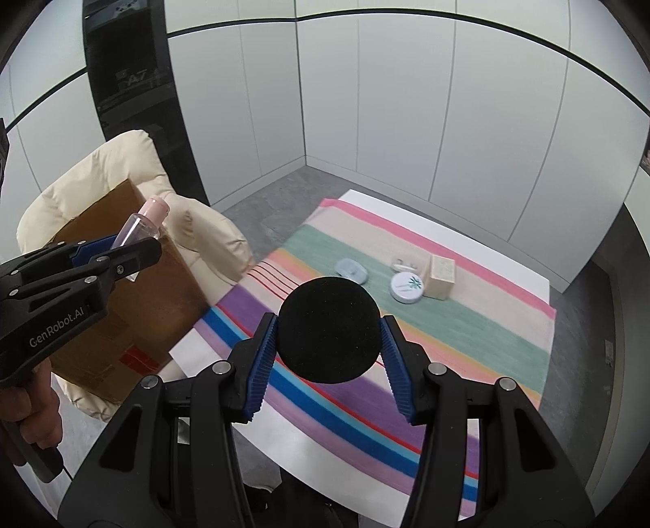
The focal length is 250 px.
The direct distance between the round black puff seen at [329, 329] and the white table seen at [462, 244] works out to 459 mm.
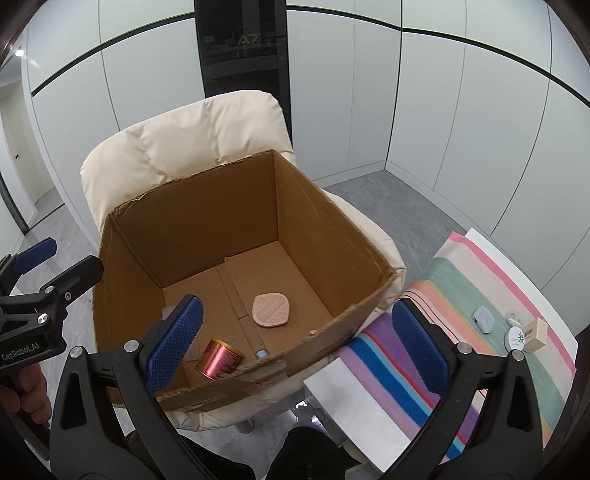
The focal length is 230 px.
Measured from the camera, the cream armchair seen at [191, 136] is 438 mm away.
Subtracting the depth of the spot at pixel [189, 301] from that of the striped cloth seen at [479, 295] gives 234 mm.
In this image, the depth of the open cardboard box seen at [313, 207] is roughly 307 mm.
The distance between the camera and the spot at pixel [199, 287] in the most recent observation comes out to 412 mm.
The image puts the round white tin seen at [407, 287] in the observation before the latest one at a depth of 385 mm.
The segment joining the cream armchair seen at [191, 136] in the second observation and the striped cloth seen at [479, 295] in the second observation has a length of 699 mm.
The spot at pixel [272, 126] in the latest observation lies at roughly 480 mm from the camera.
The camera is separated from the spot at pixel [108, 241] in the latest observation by 235 mm.
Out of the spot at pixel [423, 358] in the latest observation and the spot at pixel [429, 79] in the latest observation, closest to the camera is the spot at pixel [423, 358] in the latest observation.
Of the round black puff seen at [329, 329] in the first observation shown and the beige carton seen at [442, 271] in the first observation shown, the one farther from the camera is the beige carton.
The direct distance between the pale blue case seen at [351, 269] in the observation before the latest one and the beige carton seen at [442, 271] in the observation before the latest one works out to 152 mm.
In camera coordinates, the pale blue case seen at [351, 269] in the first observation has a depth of 419 mm.
